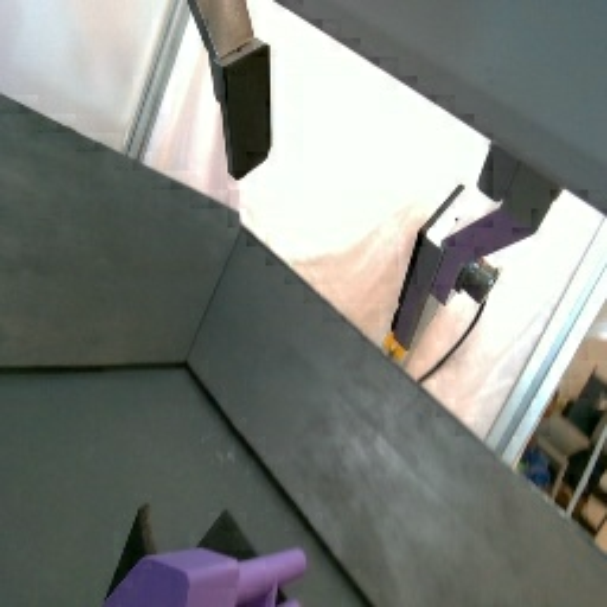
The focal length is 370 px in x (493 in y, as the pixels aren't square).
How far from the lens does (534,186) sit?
0.285 ft

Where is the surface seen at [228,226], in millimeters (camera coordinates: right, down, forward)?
(-114, -101, 630)

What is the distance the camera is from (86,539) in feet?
0.897

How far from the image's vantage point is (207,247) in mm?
583

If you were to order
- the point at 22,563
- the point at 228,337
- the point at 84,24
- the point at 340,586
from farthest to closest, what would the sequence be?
the point at 84,24, the point at 228,337, the point at 340,586, the point at 22,563

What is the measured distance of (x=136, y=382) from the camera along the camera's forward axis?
0.443 metres

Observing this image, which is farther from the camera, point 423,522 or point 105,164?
point 105,164

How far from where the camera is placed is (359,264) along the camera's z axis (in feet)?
2.073

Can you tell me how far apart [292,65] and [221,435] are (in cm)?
58.0

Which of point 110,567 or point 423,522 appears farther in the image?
point 423,522

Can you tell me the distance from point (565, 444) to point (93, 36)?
3076 mm

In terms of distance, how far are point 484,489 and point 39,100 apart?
3.246 ft

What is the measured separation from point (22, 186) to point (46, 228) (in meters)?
0.036

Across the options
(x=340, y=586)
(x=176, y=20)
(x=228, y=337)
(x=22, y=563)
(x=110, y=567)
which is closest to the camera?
(x=22, y=563)

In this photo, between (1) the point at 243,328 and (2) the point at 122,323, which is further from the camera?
(1) the point at 243,328

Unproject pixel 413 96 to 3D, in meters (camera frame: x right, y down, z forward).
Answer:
(0.207, -0.278, 0.652)

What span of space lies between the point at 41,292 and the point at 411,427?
43.1 cm

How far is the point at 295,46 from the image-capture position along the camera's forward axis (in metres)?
0.758

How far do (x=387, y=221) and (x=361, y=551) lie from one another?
0.382m

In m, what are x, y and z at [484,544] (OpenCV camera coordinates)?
(0.203, 0.192, 0.395)

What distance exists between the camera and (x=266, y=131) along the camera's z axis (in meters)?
0.147

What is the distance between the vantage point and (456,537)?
0.399 meters

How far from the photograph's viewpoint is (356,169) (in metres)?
0.673
